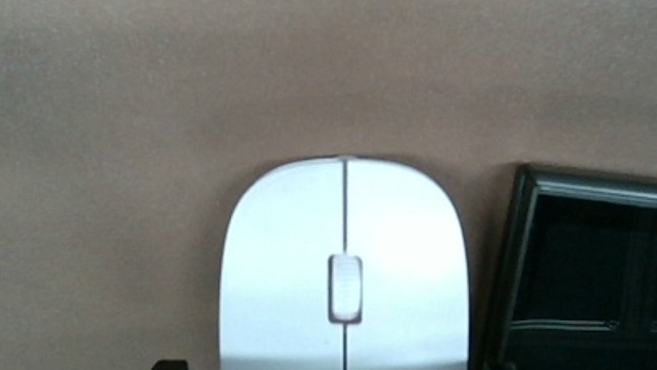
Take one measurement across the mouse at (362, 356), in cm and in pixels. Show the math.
True size ≈ 5.5 cm
Edges: (220, 356), (467, 356)
Apparent size = 467 - 220 = 247 px
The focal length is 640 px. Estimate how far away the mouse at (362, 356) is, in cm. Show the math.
Distance = focal length × true size / apparent size = 640 × 5.5 / 247 = 14.3 cm
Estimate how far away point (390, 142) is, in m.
0.15
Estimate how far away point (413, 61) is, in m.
0.15
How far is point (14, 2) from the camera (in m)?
0.14
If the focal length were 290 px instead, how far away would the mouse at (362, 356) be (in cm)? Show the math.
Distance = focal length × true size / apparent size = 290 × 5.5 / 247 = 6.5 cm
